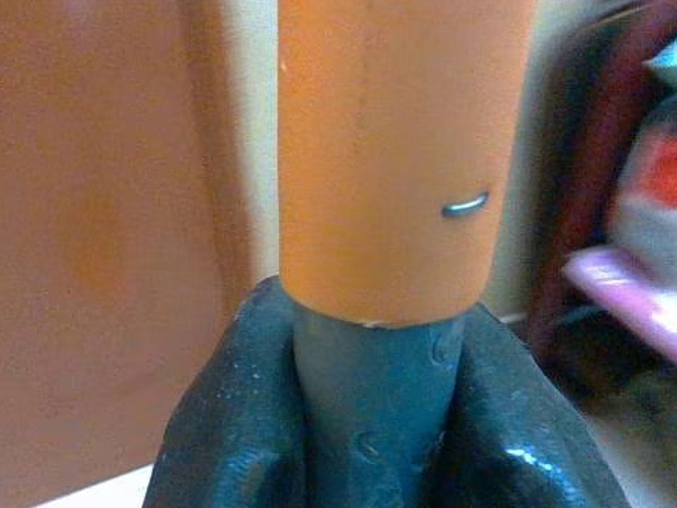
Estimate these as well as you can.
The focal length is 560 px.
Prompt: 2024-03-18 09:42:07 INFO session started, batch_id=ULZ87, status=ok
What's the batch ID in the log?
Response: ULZ87

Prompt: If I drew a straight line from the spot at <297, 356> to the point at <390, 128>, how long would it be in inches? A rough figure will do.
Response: 1 inch.

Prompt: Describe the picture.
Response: A dark gripper is around a grey pole with an orange cylindrical section above it, with a brown panel on the left and blurry items on the right.

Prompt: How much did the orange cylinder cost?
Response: Can't tell from the photo.

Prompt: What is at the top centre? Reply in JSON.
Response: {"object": "orange cylinder with a small metal staple in it"}

